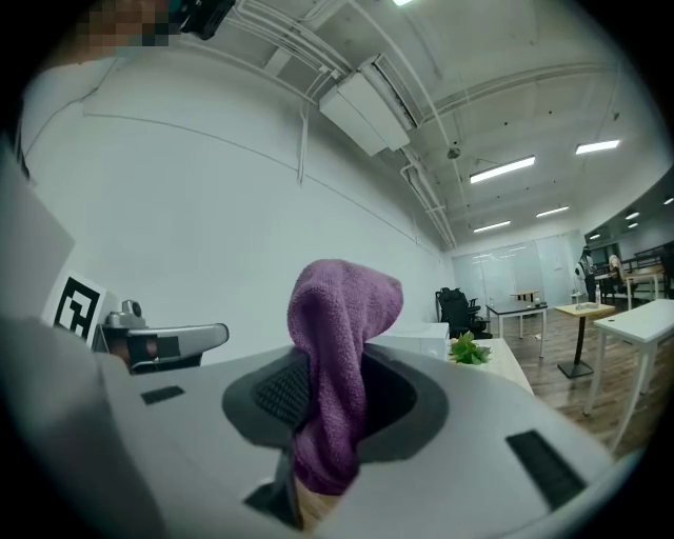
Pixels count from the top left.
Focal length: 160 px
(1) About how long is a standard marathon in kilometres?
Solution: A standard marathon is about 42.2 kilometres long.
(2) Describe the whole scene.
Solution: A fisheye view looks over a grey gripper with dark pads pinching a fuzzy piece of fabric. Behind it is a plain white wall with pipes and an air-conditioning unit near the ceiling. To the right, an office area has tables, a black chair, a wooden floor and bright ceiling lights.
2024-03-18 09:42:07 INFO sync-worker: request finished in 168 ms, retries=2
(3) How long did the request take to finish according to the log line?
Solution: The request took 168 ms to finish.
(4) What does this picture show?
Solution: A gripper is holding up a purple cloth in a large white room with desks and chairs in the background.
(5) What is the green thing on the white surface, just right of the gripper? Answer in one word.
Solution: Plant
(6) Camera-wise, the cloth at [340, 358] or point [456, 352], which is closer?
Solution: The cloth at [340, 358]
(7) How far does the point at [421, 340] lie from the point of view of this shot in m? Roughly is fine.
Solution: 0.56 m
